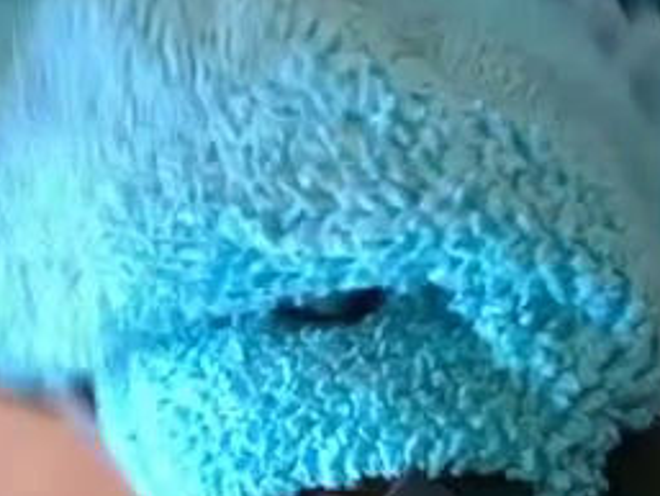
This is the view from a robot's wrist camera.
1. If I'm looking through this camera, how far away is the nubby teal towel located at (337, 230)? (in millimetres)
~88 millimetres
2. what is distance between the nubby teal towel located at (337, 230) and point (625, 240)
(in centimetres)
~3.0 centimetres
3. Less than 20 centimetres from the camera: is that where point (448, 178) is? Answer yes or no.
yes
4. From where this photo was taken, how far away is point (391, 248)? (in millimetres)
~85 millimetres
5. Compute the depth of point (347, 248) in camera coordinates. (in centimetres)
~8.7 centimetres
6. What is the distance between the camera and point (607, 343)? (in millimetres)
~78 millimetres
